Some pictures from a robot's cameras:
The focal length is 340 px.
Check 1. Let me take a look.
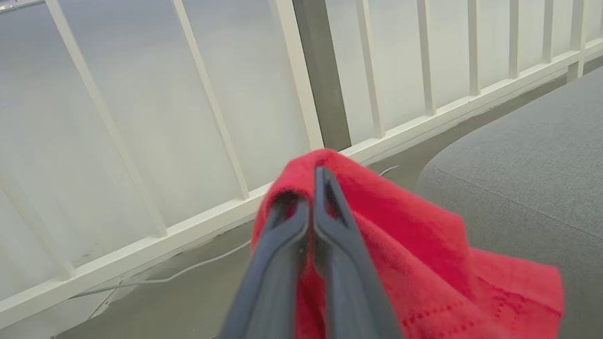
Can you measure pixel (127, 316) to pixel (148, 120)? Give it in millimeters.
480

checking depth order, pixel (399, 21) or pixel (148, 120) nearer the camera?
pixel (148, 120)

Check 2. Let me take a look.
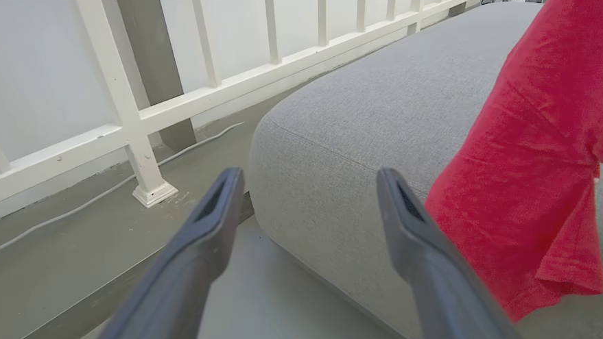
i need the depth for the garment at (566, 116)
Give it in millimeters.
220

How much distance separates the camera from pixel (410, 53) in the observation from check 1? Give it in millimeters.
1160

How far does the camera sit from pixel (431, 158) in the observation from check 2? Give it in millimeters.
368

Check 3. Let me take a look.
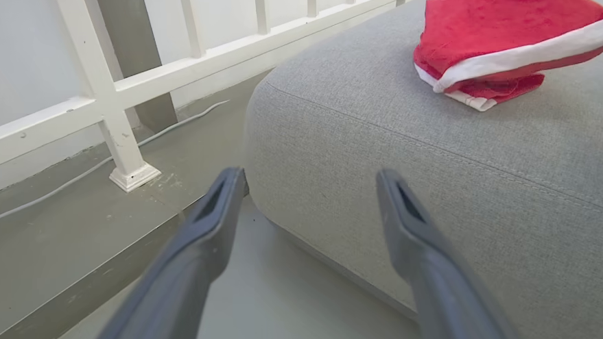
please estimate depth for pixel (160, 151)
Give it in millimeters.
719

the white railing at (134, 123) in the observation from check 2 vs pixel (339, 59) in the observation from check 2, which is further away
pixel (339, 59) in the observation from check 2

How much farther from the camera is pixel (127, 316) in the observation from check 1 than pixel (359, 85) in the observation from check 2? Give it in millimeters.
290

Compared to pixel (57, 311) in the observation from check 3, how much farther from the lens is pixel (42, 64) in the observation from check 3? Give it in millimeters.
183

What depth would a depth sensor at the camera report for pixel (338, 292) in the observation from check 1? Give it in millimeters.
70

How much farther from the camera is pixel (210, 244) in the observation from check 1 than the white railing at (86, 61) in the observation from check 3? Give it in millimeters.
486

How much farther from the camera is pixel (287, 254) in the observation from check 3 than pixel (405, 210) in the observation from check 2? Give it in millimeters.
508

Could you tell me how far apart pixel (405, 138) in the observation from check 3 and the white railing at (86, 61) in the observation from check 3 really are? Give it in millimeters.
476

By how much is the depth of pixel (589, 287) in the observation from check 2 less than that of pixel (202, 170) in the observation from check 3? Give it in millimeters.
431

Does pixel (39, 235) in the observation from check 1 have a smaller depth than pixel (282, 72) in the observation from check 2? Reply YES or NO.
YES

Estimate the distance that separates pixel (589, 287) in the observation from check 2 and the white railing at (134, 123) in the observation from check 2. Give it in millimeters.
663

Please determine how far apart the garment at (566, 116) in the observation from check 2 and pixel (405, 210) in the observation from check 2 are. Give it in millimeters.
204

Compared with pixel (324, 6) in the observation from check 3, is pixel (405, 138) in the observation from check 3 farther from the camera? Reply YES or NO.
NO

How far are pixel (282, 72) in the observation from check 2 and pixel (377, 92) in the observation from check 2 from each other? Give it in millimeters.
426

